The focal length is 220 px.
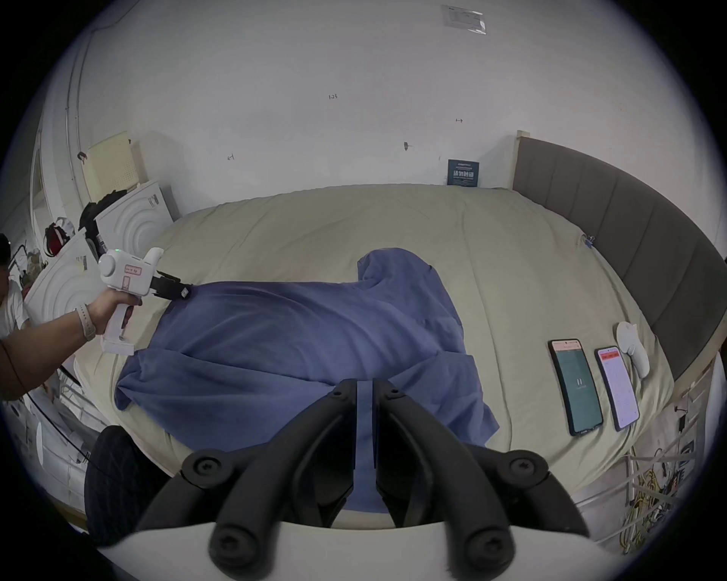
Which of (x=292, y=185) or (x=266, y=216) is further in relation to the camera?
(x=292, y=185)

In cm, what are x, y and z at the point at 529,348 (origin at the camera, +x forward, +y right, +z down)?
(26.3, 26.0, 9.0)

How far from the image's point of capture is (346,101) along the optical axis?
2.489ft

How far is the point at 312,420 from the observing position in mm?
68

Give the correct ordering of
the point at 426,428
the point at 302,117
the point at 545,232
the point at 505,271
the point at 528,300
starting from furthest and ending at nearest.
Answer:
the point at 302,117 → the point at 545,232 → the point at 505,271 → the point at 528,300 → the point at 426,428

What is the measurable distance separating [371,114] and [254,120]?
62.0cm

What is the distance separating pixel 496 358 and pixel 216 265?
66.4cm

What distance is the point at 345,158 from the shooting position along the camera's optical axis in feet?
3.15

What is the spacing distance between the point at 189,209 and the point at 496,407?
73.40 inches

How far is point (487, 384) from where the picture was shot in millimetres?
238

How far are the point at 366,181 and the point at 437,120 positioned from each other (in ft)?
1.62

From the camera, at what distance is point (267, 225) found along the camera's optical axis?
0.65 meters

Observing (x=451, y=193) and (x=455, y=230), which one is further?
(x=451, y=193)

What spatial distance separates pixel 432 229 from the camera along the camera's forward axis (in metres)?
0.54

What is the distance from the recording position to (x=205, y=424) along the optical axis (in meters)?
0.17

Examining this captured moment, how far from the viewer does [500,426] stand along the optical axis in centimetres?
19.4

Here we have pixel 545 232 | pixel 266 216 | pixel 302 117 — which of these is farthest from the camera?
pixel 302 117

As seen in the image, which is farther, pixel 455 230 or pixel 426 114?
pixel 426 114

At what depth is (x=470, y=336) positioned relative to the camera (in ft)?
0.97

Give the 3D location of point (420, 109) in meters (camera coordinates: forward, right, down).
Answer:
(0.759, 0.272, -0.867)

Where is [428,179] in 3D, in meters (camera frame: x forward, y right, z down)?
(1.000, 0.338, -0.588)

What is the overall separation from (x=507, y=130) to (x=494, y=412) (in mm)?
1254

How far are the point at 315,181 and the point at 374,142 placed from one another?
37.4 cm
